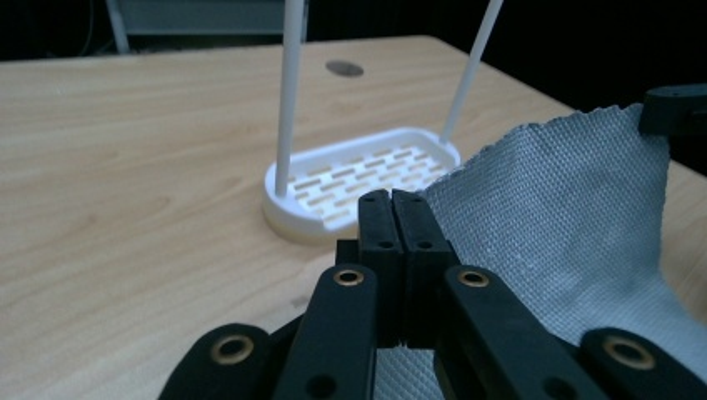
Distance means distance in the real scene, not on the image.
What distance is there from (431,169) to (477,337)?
0.253 meters

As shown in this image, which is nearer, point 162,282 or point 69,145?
point 162,282

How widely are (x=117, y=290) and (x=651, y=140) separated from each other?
0.306 metres

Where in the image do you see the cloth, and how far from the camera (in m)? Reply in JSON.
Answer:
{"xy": [551, 207], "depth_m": 0.194}

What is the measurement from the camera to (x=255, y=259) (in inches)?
8.55

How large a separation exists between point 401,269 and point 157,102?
327 mm

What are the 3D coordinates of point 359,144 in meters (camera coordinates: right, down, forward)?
(0.004, -0.045, 0.288)

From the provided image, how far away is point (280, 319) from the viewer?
192mm

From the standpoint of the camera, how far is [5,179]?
0.229m

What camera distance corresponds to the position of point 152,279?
0.195 m

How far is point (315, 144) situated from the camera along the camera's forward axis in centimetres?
32.3

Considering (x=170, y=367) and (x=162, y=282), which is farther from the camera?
(x=162, y=282)

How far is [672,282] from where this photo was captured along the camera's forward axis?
0.270 metres

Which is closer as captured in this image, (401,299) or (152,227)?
(401,299)

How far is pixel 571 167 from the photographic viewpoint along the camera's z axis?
0.195 meters

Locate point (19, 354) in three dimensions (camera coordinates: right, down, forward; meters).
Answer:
(-0.147, 0.067, 0.158)

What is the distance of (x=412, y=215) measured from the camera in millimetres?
93

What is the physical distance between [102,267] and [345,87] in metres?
0.309
